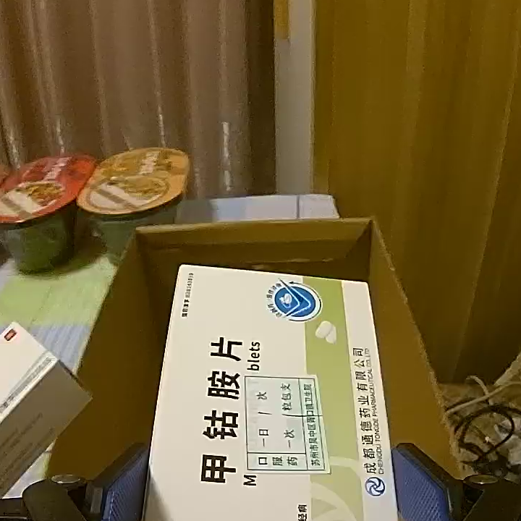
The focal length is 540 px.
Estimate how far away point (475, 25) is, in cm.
61.2
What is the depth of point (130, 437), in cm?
38.9
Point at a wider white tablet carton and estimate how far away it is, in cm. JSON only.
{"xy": [276, 432], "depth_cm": 12.9}
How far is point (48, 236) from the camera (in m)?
0.584
